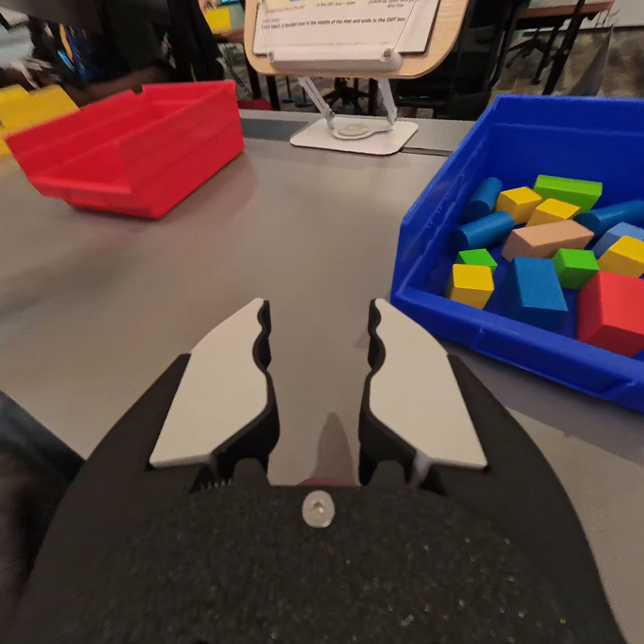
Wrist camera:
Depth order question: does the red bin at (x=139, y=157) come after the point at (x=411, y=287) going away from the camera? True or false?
True.
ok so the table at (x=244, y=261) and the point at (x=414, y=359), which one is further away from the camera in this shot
It's the table at (x=244, y=261).
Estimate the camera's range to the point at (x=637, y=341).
Looks like 186 millimeters.
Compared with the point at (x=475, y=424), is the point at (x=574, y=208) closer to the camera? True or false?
False.
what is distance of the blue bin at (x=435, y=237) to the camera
240 millimeters.
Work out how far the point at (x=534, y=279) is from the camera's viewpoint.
Around 220 millimeters.
